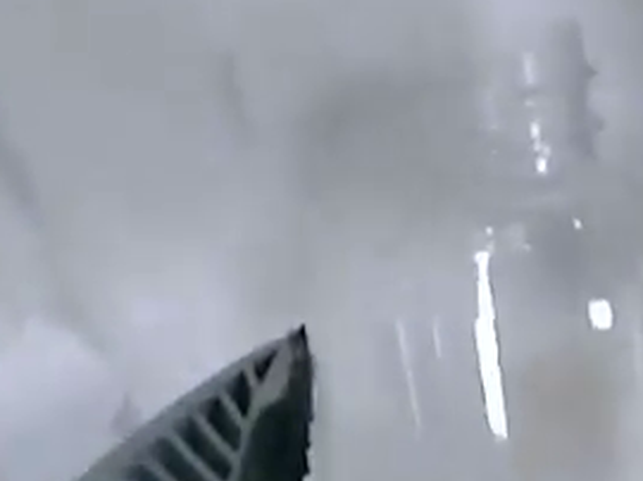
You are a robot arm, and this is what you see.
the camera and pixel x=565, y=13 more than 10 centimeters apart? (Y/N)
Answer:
Y
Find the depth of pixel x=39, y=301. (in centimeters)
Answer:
14.8 centimeters
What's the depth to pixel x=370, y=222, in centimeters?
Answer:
14.0 centimeters
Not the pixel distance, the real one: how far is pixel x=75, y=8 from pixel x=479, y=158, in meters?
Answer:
0.053 meters
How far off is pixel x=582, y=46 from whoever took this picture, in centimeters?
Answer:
12.9 centimeters
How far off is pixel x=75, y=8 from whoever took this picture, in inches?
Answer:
5.2 inches
